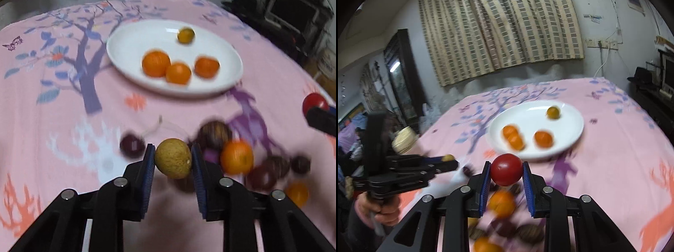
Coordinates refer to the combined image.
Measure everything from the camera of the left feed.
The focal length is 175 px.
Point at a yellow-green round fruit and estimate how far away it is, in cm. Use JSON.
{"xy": [173, 158], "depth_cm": 10.1}
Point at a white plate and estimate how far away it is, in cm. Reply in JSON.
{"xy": [130, 39], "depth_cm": 32.6}
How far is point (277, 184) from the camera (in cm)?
18.3
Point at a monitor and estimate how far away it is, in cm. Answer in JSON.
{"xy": [294, 8], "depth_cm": 101.1}
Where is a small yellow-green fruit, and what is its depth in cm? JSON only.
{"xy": [186, 35], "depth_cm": 34.7}
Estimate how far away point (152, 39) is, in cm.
35.1
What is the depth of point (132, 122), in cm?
21.2
